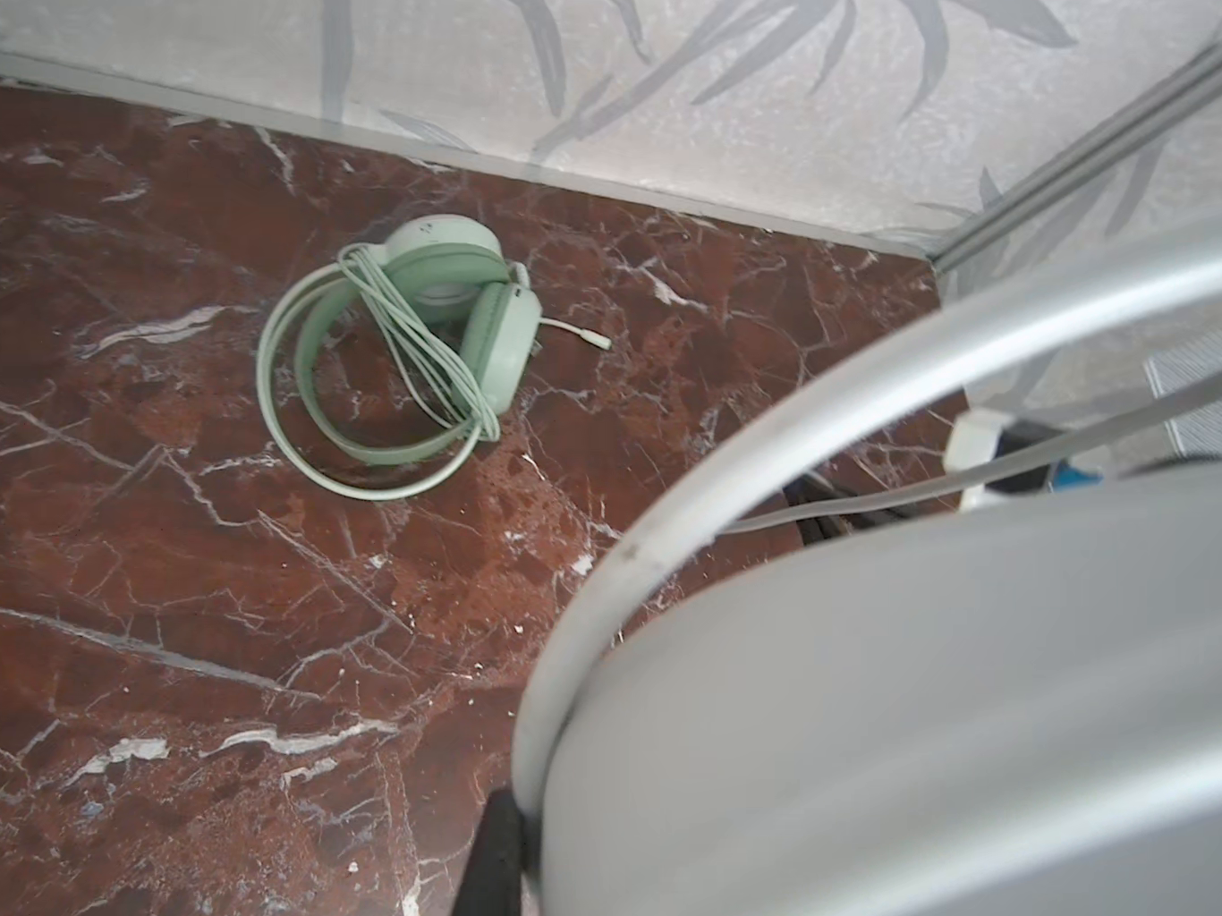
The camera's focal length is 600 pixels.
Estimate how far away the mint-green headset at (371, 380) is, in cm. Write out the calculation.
True span ≈ 22.8 cm
Endpoints: (284, 453), (515, 263)
Span in pixels = √((515 − 284)² + (453 − 263)²) = 299 px
Depth = focal length × true span / span in pixels = 600 × 22.8 / 299 = 45.8 cm
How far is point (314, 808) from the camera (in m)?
0.41
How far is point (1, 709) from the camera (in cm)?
36.7
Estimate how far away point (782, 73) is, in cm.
57.8
